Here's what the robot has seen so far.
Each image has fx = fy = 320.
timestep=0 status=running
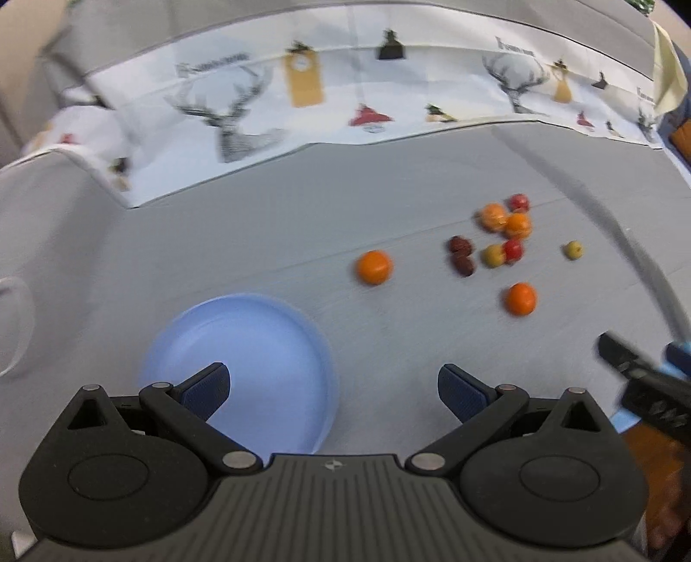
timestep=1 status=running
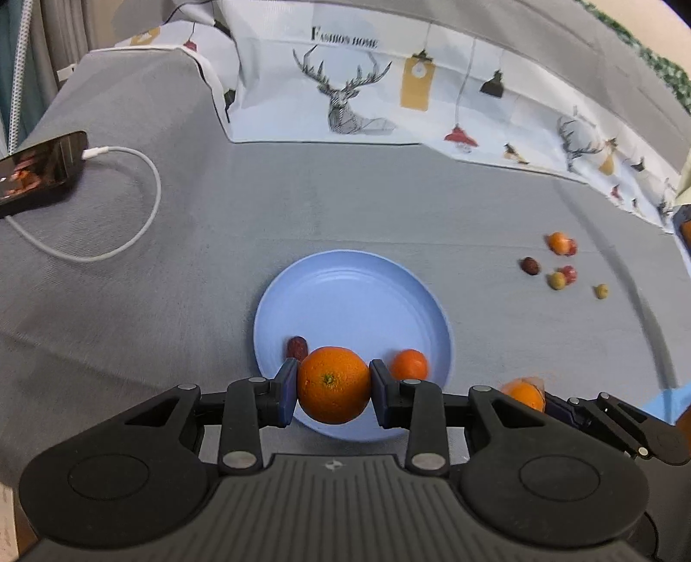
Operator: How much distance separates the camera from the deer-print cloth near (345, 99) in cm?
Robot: 51
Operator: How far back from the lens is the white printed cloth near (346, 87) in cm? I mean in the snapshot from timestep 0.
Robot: 51
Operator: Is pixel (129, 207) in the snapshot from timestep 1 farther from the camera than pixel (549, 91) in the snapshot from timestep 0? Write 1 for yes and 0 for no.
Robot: 0
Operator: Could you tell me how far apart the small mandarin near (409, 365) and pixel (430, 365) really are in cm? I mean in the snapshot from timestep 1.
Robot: 3
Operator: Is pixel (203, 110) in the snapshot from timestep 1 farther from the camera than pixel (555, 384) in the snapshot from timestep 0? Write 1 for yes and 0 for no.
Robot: 1
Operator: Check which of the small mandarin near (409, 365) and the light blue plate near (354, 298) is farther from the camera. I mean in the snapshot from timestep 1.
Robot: light blue plate
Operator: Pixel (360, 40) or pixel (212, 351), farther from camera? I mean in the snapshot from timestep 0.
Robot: pixel (360, 40)
